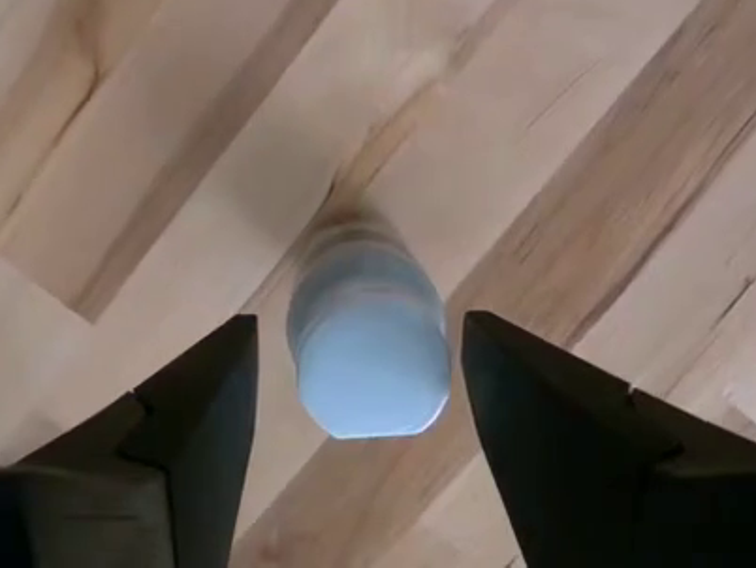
[request] How far apart are the jaw tips and the white-capped bottle @ (369, 343) in cm? Just the number.
[reply] 1.9
